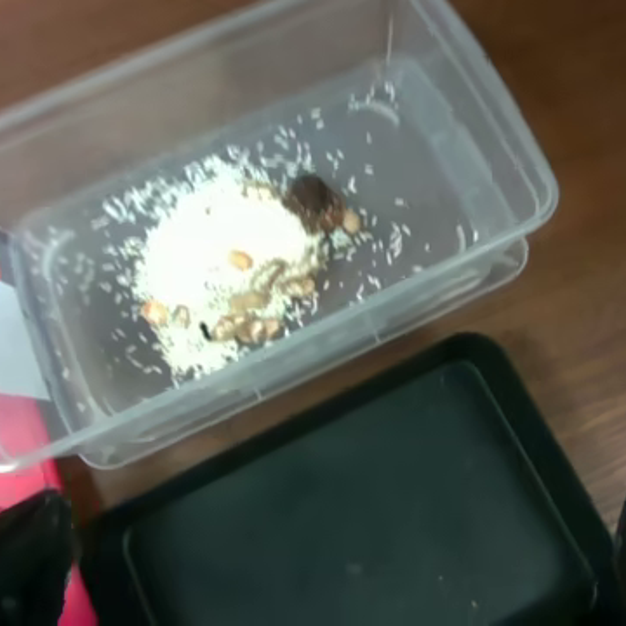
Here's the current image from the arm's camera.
The gripper's remaining advance to be level with the black tray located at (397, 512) is 19 centimeters.
The lateral offset of the black tray from the gripper fingertips is 3 centimeters right.
